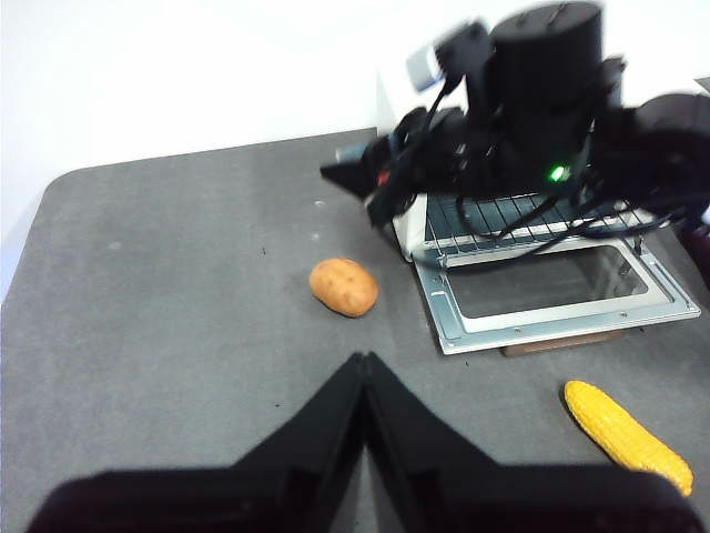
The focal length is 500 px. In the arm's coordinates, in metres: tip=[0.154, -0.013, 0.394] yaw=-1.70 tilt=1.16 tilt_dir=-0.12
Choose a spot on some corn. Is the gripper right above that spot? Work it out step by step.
Corn: at (612, 428)
Where the gripper would land: below the picture
Offset right in the picture ≈ 0.225 m
Offset up in the picture ≈ 0.171 m
Picture right, in the arm's axes = (cos(yaw), sin(yaw)) = (cos(-1.70), sin(-1.70)) = (-0.129, -0.992)
Picture up, in the arm's axes = (-sin(yaw), cos(yaw)) = (0.992, -0.129)
Move = offset right × picture right + offset up × picture up = 0.225 × (-0.129, -0.992) + 0.171 × (0.992, -0.129) = (0.141, -0.245) m
Target = tip + move = (0.154, -0.013) + (0.141, -0.245) = (0.295, -0.258) m
Length of the move = √(0.141² + (-0.245)²) = 0.283 m
Lined up (within 0.02 m)? 0.283 ≥ 0.02, so no
